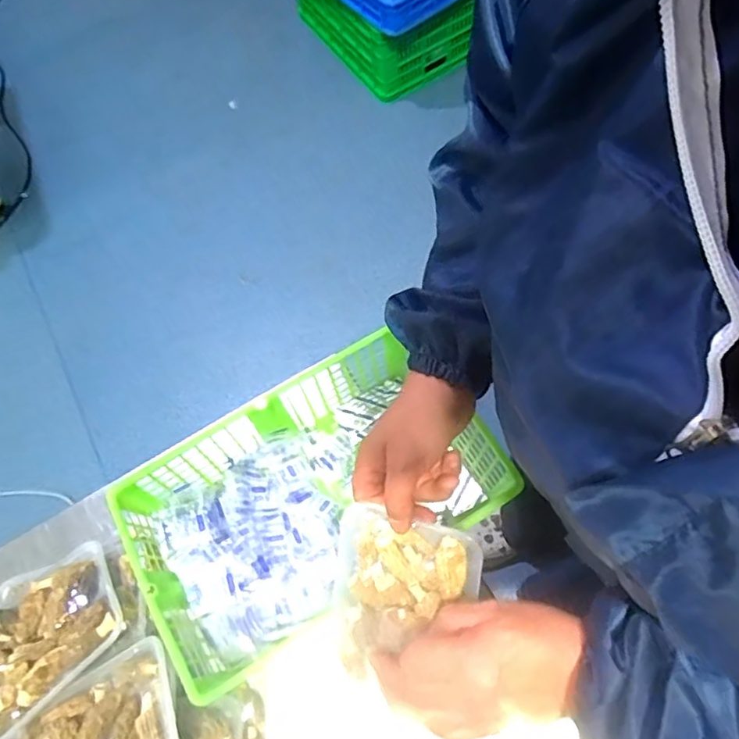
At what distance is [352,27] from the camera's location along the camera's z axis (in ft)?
5.727

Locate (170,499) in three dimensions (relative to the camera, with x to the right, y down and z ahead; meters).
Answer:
(-0.203, 0.133, 0.584)

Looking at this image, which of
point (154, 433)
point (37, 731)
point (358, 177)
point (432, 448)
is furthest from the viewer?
point (358, 177)

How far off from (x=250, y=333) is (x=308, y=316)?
0.162 metres

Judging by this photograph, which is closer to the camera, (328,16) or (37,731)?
(37,731)

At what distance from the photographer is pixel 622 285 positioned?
0.197 metres

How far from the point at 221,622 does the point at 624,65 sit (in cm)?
52.9

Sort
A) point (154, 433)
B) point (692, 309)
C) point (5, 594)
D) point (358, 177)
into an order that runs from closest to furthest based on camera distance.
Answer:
point (692, 309), point (5, 594), point (154, 433), point (358, 177)

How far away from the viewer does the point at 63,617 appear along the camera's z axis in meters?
0.516

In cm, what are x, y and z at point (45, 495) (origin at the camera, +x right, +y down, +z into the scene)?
(-82.0, 31.9, 144.9)

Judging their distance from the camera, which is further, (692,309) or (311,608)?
(311,608)

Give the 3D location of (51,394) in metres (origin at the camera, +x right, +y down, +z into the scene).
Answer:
(-0.886, 0.071, 1.592)

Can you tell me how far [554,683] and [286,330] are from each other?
1272 millimetres

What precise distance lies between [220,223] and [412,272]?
61.8 centimetres

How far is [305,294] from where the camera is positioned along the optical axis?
5.235 feet

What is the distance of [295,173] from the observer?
5.816 feet

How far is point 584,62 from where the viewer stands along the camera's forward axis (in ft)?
0.672

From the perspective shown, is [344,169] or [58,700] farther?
[344,169]

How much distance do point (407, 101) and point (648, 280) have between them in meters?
1.855

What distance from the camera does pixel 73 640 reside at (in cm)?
50.8

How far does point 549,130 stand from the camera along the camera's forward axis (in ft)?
0.753

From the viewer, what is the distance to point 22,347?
1.628 metres

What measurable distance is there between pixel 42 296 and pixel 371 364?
138.5 cm
